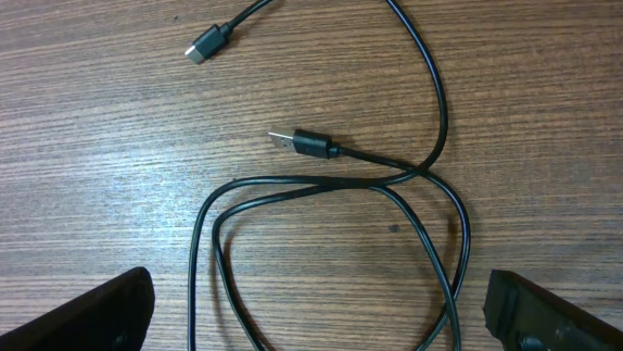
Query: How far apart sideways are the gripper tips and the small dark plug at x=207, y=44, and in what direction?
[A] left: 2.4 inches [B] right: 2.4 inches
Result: A
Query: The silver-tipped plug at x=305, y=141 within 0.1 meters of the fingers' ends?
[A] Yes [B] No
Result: A
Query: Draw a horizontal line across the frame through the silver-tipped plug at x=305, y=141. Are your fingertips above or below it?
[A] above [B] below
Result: B
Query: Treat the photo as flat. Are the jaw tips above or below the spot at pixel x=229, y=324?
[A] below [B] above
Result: B
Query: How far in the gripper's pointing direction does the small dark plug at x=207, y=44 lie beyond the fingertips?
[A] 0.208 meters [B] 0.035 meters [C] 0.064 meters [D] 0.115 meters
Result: D
